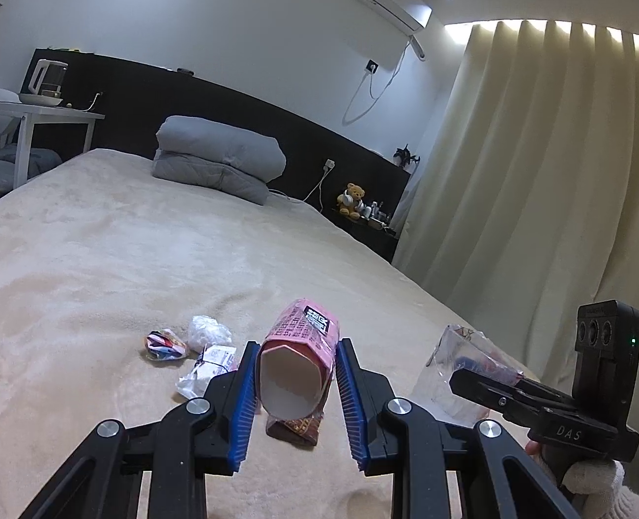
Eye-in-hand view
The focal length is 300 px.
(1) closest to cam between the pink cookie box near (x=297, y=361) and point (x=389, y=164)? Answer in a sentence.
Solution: Depth-wise, of the pink cookie box near (x=297, y=361) and point (x=389, y=164), the nearer is the pink cookie box near (x=297, y=361).
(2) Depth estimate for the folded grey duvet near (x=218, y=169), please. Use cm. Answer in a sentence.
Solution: The folded grey duvet near (x=218, y=169) appears at a camera distance of 140.3 cm.
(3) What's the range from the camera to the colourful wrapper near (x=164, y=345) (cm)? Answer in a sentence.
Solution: Along the camera's viewing axis, the colourful wrapper near (x=164, y=345) is 29.9 cm out.
